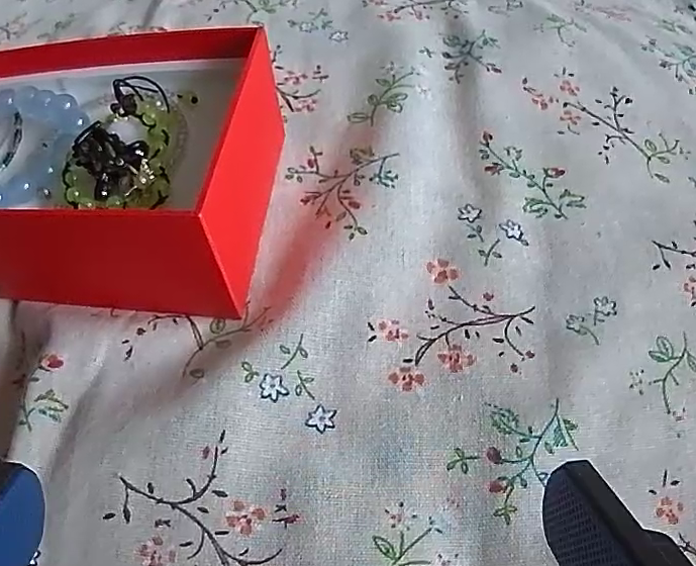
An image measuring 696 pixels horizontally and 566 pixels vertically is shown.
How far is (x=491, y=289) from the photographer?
22.1 cm

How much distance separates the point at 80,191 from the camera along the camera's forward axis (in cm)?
19.7

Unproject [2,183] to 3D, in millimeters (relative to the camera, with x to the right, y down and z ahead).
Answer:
(-134, -40, 213)

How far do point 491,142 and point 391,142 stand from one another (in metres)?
0.045

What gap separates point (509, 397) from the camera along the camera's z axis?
19.6 cm

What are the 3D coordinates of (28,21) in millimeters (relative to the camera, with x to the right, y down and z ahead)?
(-214, -180, 356)

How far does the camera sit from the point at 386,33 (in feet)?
0.989

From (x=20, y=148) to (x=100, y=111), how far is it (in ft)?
0.120

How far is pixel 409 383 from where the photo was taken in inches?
7.91

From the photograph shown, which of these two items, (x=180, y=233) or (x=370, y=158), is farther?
(x=370, y=158)

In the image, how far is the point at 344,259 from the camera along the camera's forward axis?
22.0cm

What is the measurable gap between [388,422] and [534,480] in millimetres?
50

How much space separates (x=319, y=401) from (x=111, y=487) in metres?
0.072

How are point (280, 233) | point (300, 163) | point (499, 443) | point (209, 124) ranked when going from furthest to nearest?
point (300, 163) > point (280, 233) > point (209, 124) > point (499, 443)

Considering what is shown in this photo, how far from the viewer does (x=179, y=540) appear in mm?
169

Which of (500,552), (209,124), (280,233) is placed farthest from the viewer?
(280,233)

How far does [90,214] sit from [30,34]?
9.79 inches

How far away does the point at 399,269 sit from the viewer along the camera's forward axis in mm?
222

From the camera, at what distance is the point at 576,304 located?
0.709ft

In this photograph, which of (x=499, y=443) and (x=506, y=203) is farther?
(x=506, y=203)

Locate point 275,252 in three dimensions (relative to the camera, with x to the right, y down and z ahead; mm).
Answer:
(-27, -12, 231)

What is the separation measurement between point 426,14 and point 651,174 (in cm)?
15.0

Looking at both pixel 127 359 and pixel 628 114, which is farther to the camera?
pixel 628 114
